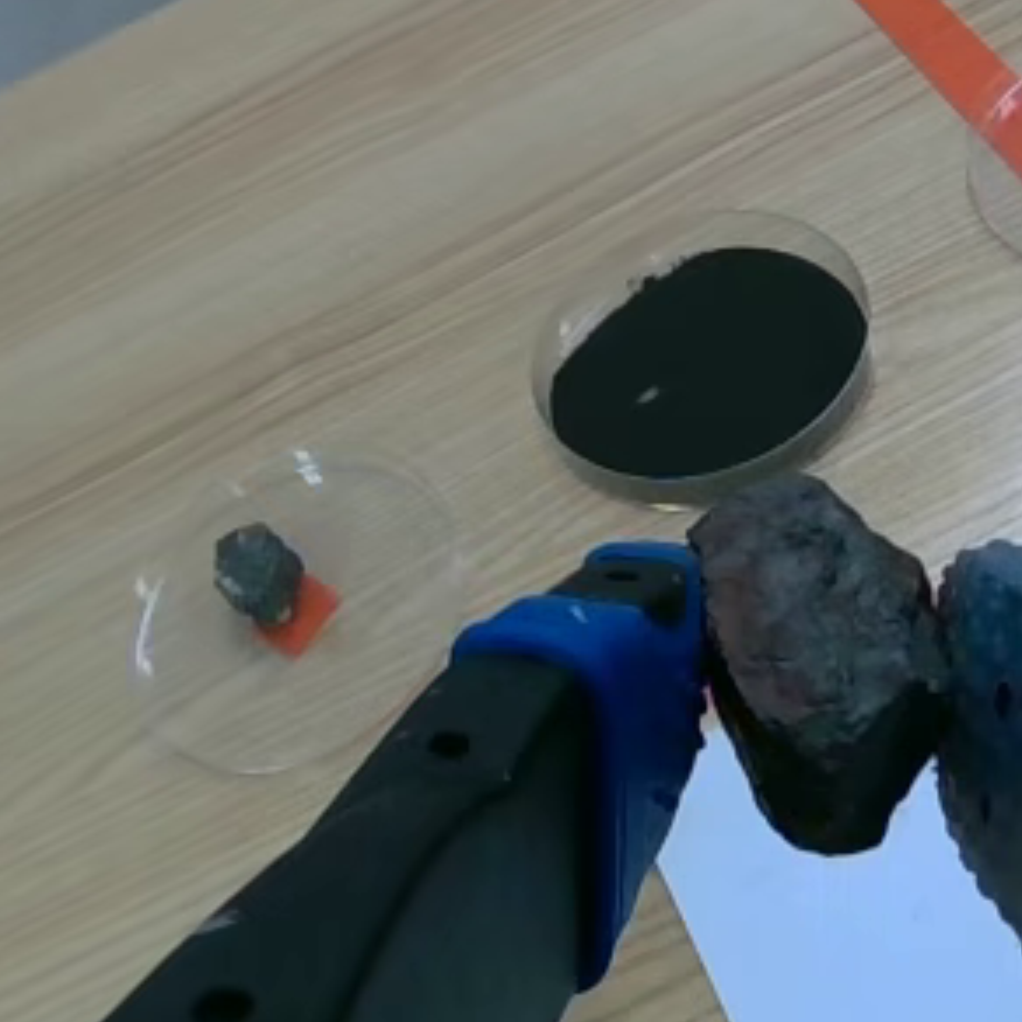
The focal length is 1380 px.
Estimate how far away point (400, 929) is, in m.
0.08
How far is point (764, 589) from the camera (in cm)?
12.7
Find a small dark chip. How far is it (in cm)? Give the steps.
Position in the image: (253, 568)
Edge pixels: (221, 538), (295, 612)
Span in pixels = √((295 − 221)² + (612 − 538)²) = 105 px
Real span ≈ 2.6 cm
Distance from the camera = focal length × real span / span in pixels = 1380 × 2.6 / 105 = 34.2 cm
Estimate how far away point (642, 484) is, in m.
0.34
